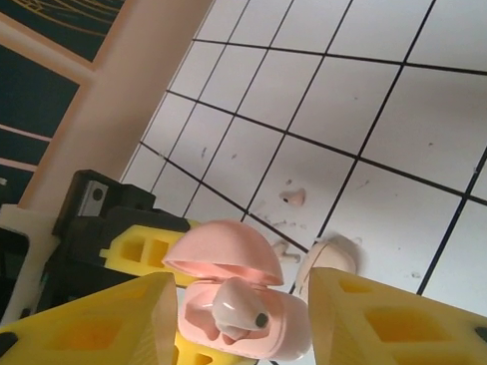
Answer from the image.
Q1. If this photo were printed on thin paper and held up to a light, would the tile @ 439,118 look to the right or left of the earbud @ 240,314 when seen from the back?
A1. left

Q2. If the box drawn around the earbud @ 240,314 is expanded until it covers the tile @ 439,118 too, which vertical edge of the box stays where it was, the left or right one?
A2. left

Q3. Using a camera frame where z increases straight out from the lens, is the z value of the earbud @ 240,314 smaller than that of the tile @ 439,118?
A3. yes

